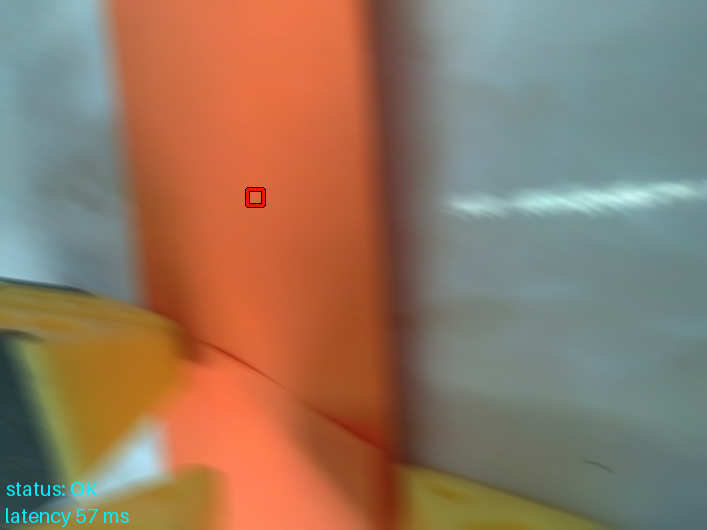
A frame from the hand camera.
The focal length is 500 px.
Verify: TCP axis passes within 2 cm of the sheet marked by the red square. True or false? false
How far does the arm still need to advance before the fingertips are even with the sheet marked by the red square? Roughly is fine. approximately 3 cm
